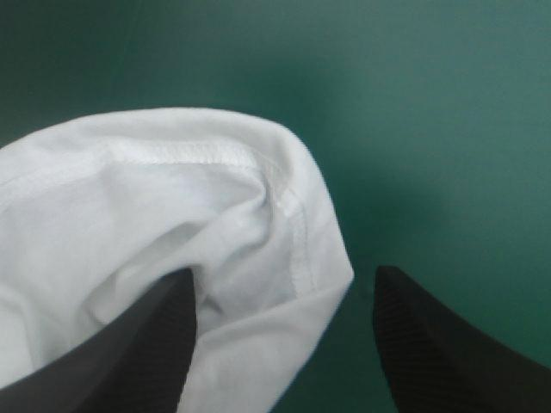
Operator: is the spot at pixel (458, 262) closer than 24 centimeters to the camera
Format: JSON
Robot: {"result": true}
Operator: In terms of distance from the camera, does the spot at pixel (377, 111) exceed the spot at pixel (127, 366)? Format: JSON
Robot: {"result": true}
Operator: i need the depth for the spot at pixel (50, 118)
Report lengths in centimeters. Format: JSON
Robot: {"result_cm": 13.2}
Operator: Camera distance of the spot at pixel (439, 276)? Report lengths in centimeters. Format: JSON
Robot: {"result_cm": 14.1}
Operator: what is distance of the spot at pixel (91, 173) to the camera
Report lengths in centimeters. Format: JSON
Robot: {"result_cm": 13.1}
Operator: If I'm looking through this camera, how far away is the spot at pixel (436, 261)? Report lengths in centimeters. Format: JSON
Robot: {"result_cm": 14.0}
